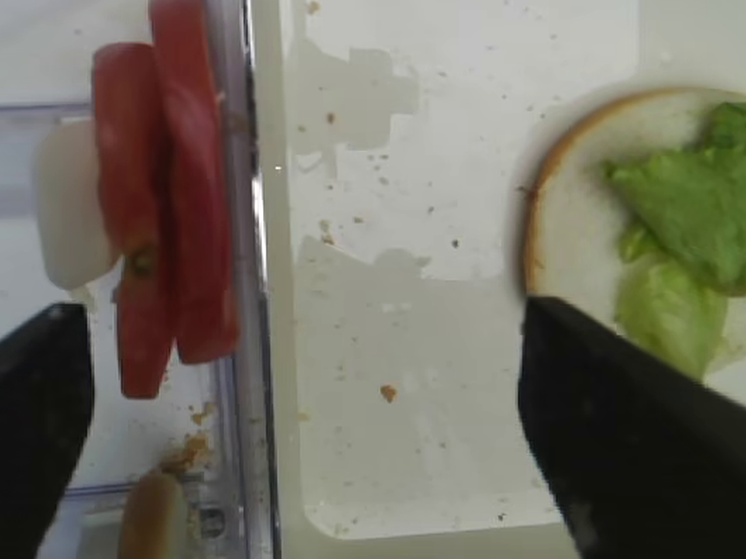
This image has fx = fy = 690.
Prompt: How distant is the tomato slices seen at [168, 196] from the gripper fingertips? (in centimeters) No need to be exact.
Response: 6 centimeters from the fingertips.

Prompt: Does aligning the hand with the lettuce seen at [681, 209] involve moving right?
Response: Yes.

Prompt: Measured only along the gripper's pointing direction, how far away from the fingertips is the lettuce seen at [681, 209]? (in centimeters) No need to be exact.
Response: I'd say 7 centimeters.

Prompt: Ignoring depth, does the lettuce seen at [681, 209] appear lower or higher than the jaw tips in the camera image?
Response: In the camera image, the lettuce seen at [681, 209] appears higher than the jaw tips.

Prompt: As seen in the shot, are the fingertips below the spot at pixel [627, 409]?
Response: No.

